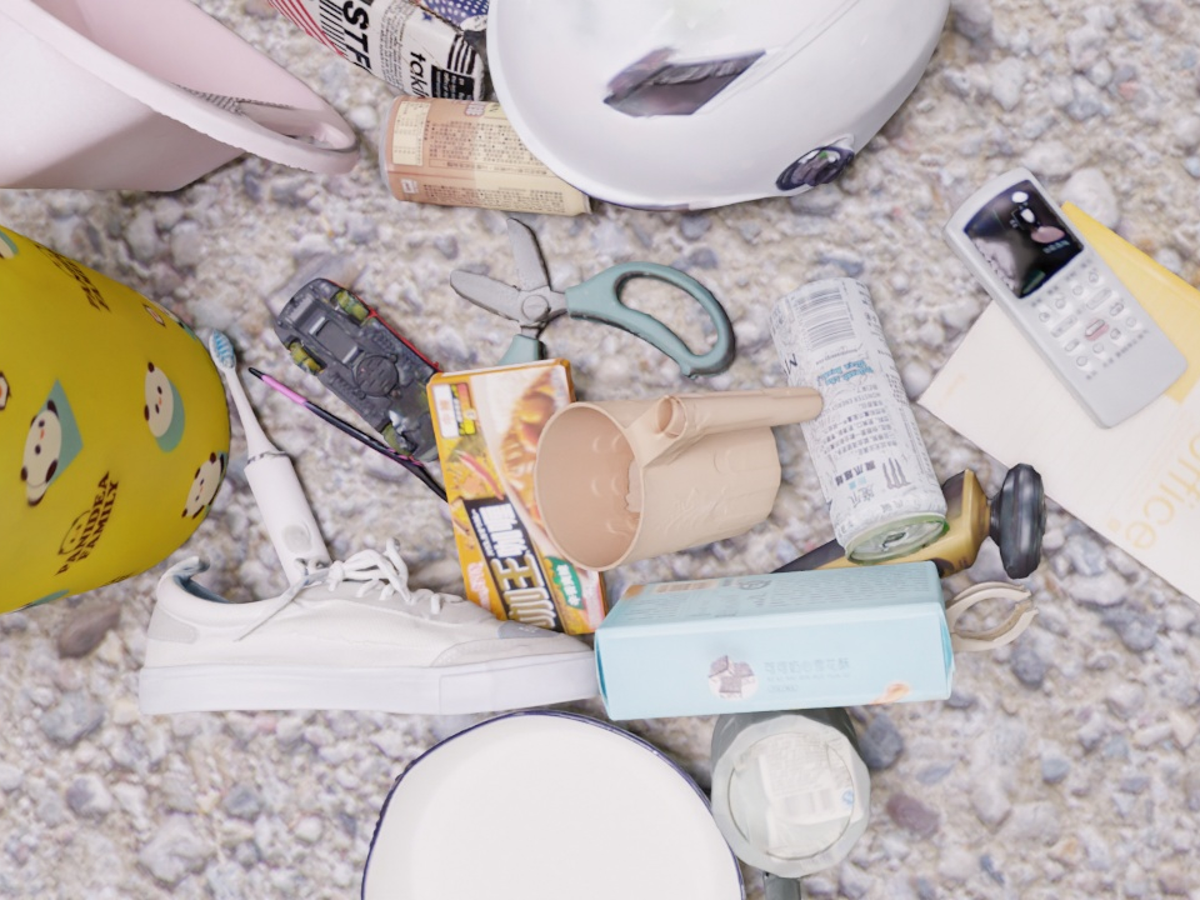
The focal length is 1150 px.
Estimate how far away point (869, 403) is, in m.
0.576
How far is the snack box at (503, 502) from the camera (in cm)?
63.2
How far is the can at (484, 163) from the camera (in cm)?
64.2
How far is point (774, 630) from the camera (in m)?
0.560
